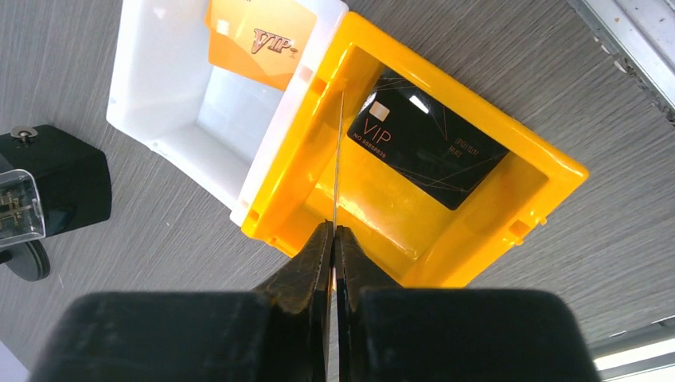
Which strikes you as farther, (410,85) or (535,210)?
(410,85)

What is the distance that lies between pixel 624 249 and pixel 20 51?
0.571 metres

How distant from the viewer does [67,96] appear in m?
0.363

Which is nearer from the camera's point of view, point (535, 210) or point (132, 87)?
point (535, 210)

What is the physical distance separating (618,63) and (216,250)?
35.0 centimetres

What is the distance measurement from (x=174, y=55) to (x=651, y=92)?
0.928 feet

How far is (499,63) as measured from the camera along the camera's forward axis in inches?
7.84

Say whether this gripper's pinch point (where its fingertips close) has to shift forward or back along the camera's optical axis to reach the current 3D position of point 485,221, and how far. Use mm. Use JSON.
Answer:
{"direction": "forward", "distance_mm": 23}

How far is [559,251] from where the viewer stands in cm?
22.4

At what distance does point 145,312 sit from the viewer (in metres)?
0.033

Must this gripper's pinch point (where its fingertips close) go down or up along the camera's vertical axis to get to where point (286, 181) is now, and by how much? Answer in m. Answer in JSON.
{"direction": "up", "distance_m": 0.023}

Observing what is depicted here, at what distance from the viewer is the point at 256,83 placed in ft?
0.864

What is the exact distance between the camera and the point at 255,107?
0.272 meters

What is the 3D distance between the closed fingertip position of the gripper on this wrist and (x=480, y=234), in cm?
7.6

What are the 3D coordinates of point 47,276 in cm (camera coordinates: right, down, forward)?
(-46.4, 13.4, 54.0)

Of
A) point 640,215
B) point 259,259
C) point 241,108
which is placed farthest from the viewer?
point 259,259

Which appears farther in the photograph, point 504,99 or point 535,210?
point 504,99

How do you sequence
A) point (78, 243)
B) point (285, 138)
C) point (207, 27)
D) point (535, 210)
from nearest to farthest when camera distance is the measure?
point (535, 210)
point (285, 138)
point (207, 27)
point (78, 243)

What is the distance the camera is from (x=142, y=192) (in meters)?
0.371

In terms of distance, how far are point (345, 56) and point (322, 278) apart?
10.5 centimetres

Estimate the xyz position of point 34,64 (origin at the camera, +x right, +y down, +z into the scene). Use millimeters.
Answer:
(-325, -136, 364)

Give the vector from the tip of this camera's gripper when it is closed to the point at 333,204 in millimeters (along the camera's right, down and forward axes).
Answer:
(-2, -7, 127)

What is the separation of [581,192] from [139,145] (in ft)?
1.243

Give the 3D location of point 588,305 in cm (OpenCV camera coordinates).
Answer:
(16.8, 7.7, 23.0)

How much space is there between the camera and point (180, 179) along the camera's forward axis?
0.340 metres

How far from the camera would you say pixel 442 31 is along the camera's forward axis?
205 millimetres

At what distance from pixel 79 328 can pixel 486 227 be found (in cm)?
16.8
